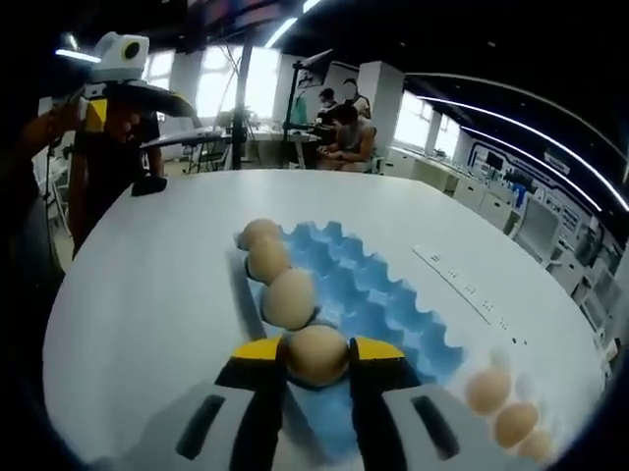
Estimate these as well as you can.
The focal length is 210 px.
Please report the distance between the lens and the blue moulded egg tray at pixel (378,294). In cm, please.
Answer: I'd say 17.3 cm.
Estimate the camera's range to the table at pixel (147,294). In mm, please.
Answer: The depth is 160 mm.
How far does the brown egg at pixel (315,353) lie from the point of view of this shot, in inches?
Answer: Around 4.2 in.
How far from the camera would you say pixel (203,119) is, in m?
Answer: Looks like 3.159 m.
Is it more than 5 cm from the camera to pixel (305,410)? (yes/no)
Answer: yes
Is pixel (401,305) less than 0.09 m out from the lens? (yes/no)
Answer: no
